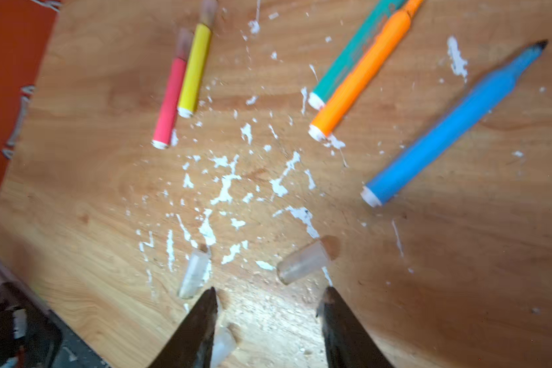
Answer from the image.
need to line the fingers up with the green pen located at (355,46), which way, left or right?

Right, judging by the image.

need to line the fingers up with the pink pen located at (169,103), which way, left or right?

Left, judging by the image.

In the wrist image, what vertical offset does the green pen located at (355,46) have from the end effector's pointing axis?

Around 9.2 cm up, I think.

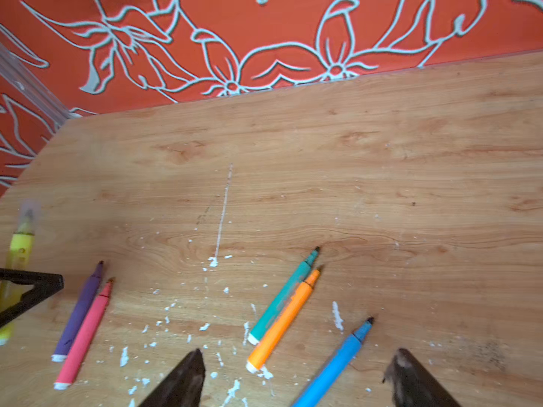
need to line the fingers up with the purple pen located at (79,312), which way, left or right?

Left, judging by the image.

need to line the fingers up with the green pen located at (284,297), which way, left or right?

Left, judging by the image.

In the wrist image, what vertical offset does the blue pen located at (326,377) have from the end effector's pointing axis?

Around 13.8 cm down, I think.

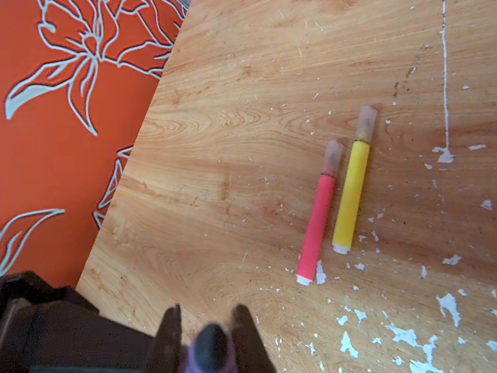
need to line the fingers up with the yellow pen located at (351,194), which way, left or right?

Right, judging by the image.

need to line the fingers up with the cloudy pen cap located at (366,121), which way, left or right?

Right, judging by the image.

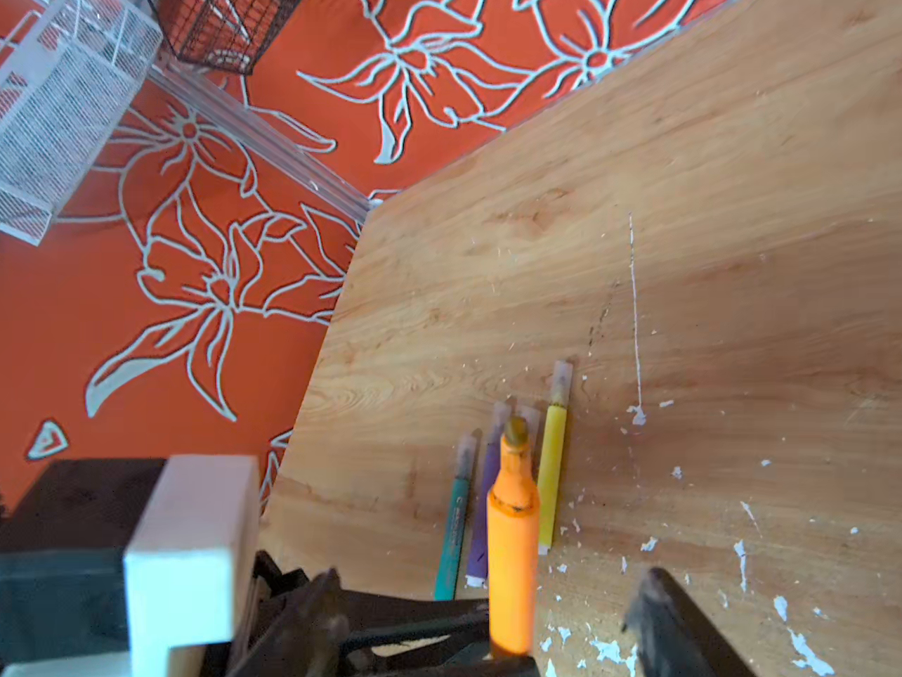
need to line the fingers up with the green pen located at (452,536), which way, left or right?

Left, judging by the image.

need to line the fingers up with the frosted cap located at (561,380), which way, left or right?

Right, judging by the image.

